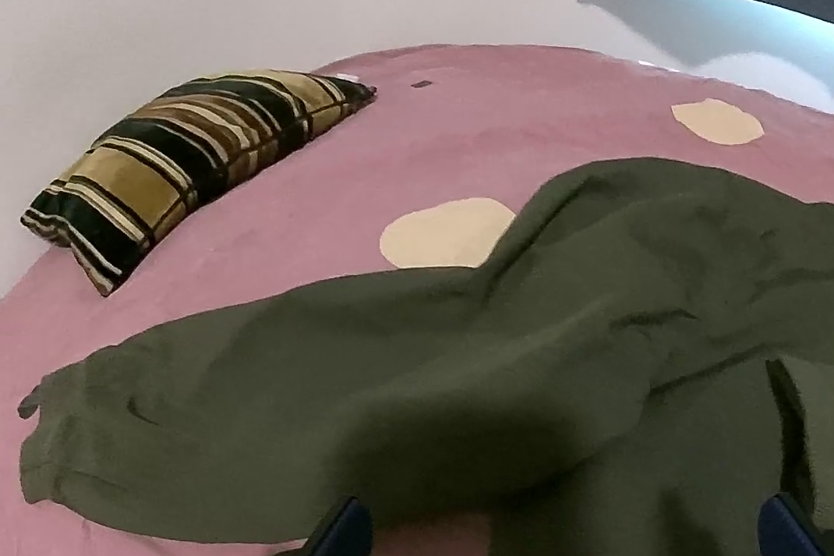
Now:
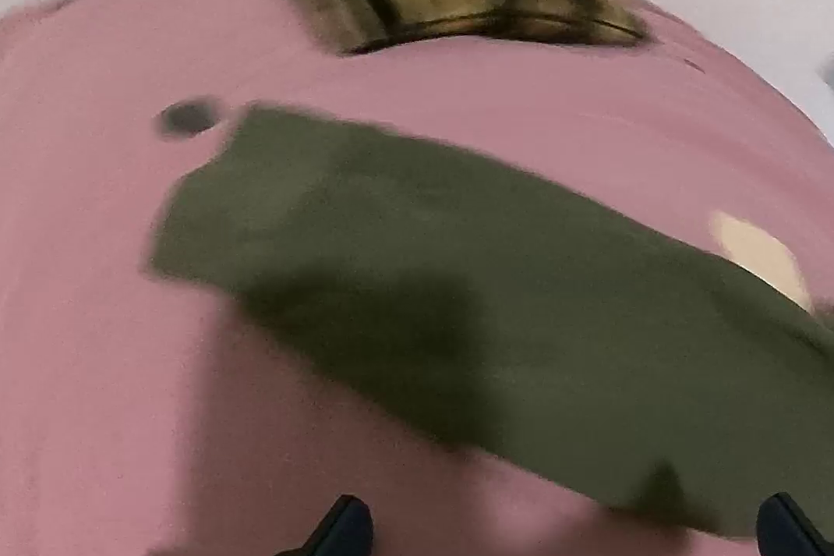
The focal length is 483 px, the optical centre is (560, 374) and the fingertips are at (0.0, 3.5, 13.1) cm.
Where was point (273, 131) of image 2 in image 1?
[53, 389]
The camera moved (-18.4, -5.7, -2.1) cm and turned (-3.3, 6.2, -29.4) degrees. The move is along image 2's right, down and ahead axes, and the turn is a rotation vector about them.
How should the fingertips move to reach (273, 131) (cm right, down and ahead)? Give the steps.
In image 1: (53, 389)
Lens distortion: too large to triangulate
Depth: about 15.7 cm
Right of the camera: about -12.0 cm
Down from the camera: about -10.2 cm
Offset = (right, down, depth) - fingertips = (-12.0, -10.2, 15.7) - (0.0, 3.5, 13.1) = (-12.0, -13.7, 2.6) cm
Would closing now pinch that exact spot? no
